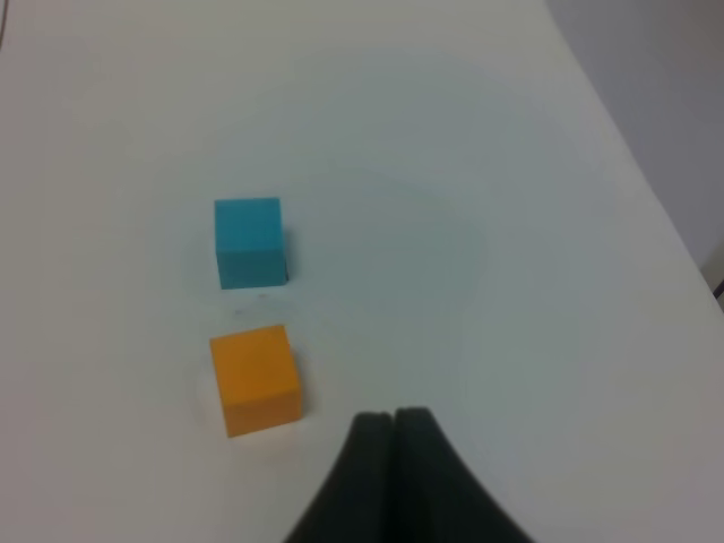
<question>If paint floods the photo upward from the bottom, does the small plain orange cube at 257,378 stay clear of it longer than the blue cube at 250,236?</question>
<answer>no</answer>
<question>Would the blue cube at 250,236 be on the right or left hand side of a person facing the camera head-on?</question>
<answer>right</answer>
